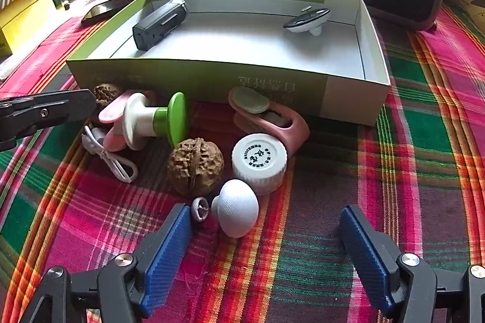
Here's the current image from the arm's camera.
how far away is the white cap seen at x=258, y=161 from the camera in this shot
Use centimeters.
12.0 cm
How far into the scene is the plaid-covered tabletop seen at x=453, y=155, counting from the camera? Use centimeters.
14.2 cm
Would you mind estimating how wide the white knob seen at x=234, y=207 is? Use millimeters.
20 mm
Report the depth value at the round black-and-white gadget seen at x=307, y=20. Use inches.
7.9 in
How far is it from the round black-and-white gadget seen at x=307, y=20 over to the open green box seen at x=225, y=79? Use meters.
0.105 m
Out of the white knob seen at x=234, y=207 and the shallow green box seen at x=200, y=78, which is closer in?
the white knob
